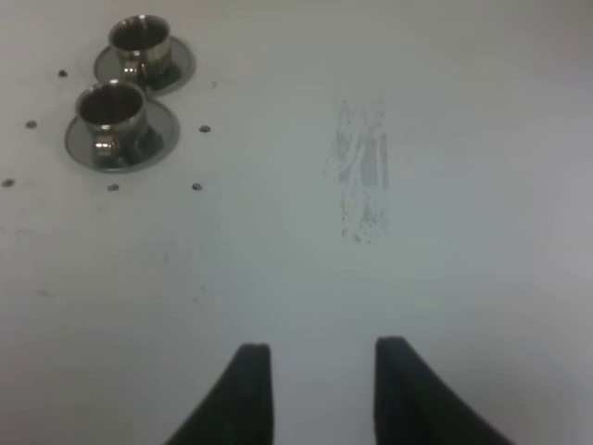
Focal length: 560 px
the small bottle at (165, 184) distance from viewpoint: No small bottle in this image.
distance between the surface at (158, 170) and the surface at (298, 77): 0.164 m.
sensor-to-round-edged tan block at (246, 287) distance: Round-edged tan block not found.
point-to-point distance the surface at (473, 84)–the surface at (323, 112): 0.141 m.
cups in frame: Yes.
